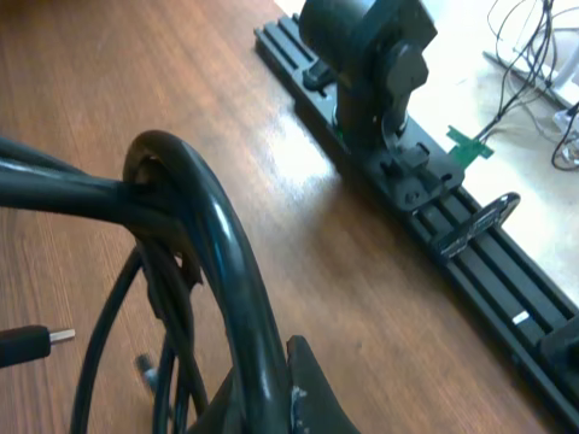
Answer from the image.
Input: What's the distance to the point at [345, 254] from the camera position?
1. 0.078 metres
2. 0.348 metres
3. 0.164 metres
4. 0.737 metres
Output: 2. 0.348 metres
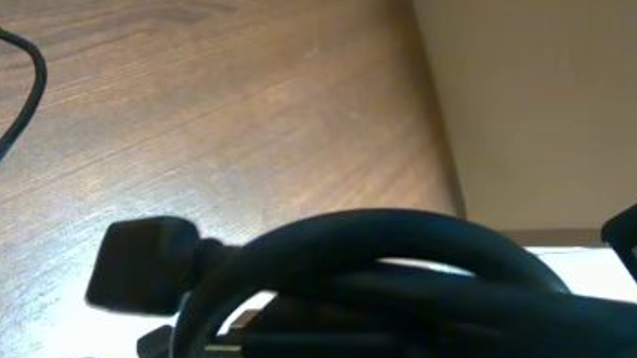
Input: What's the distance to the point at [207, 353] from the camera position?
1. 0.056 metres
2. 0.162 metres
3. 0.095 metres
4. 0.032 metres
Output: 3. 0.095 metres
